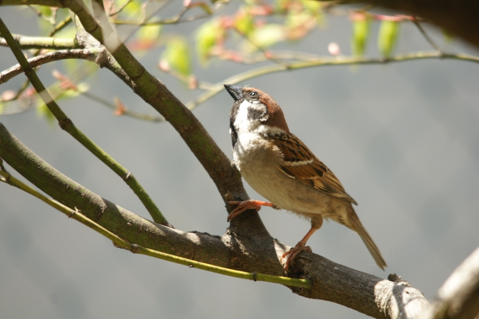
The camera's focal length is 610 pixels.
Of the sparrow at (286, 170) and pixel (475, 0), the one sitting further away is the sparrow at (286, 170).
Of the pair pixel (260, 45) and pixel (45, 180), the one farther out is pixel (260, 45).
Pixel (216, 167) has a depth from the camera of 284 mm.
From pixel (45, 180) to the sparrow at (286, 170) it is 131 mm.
